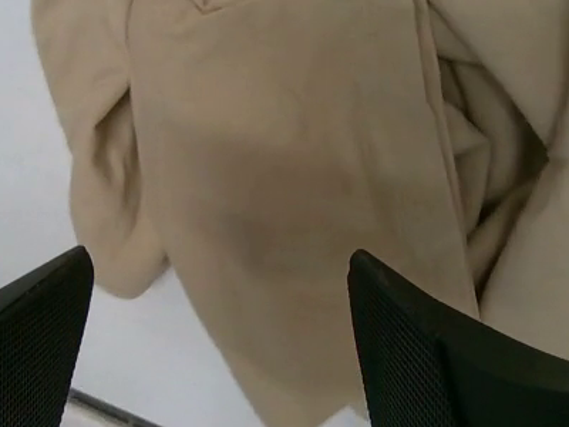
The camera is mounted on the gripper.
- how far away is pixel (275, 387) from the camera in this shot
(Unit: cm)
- ~26.3cm.
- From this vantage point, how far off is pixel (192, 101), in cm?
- ~22.1cm.
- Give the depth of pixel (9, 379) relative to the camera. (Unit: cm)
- ~9.4cm.
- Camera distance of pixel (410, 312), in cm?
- ~10.2cm.
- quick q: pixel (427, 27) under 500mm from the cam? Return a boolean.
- True
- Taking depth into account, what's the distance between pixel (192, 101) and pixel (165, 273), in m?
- ~0.134m.
